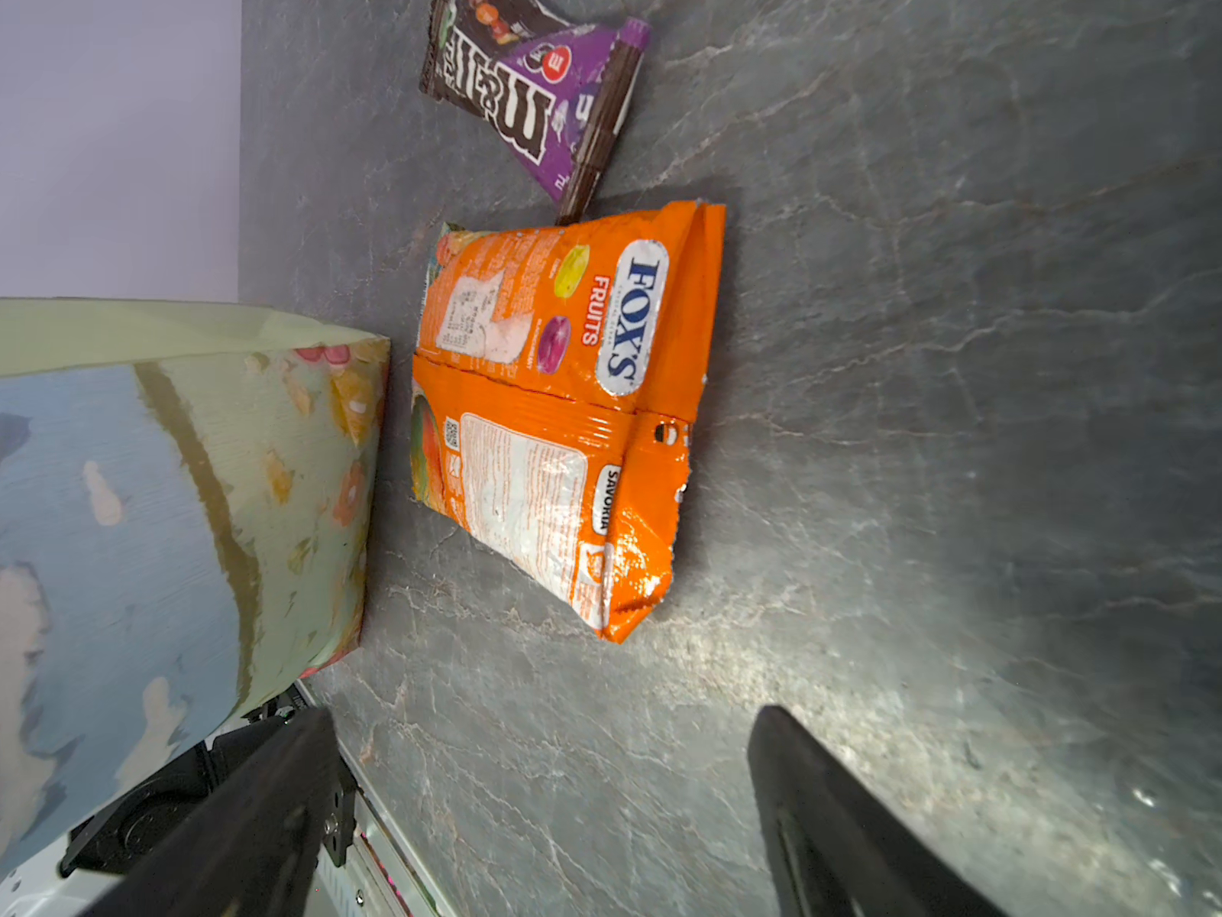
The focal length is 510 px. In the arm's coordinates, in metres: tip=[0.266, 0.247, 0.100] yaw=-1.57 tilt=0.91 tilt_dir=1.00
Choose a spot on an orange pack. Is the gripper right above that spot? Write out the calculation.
Orange pack: pixel (566, 319)
Spot straight below the gripper: (754, 623)
Gap right in the image ≈ -0.048 m
Gap up in the image ≈ 0.088 m
Image right, in the arm's axes = (cos(yaw), sin(yaw)) = (cos(-1.57), sin(-1.57)) = (0.001, -1.000)
Image up, in the arm's axes = (-sin(yaw), cos(yaw)) = (1.000, 0.001)
Move = gap right × image right + gap up × image up = -0.048 × (0.001, -1.000) + 0.088 × (1.000, 0.001) = (0.088, 0.048) m
New position = tip + move = (0.266, 0.247) + (0.088, 0.048) = (0.354, 0.295) m
Distance to move = √(0.088² + 0.048²) = 0.100 m
Lined up (within 0.02 m)? 0.100 ≥ 0.02, so no
